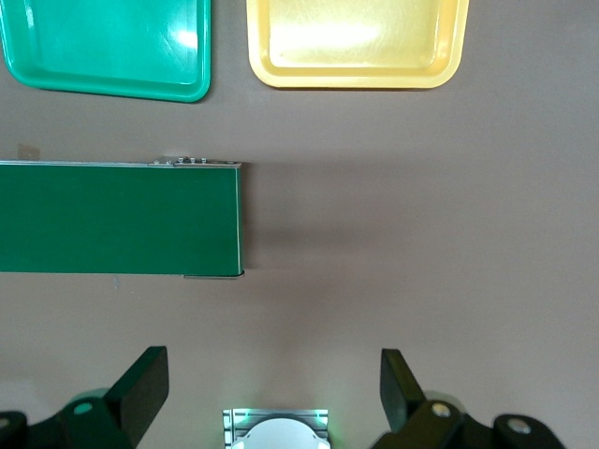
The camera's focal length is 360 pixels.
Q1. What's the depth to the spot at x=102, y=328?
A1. about 61.1 centimeters

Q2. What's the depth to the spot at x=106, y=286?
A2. about 58.4 centimeters

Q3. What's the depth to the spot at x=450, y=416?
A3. about 10.1 centimeters

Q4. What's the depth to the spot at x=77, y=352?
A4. about 62.7 centimeters

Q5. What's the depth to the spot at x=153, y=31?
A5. about 45.7 centimeters

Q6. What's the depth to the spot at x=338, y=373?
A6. about 64.6 centimeters

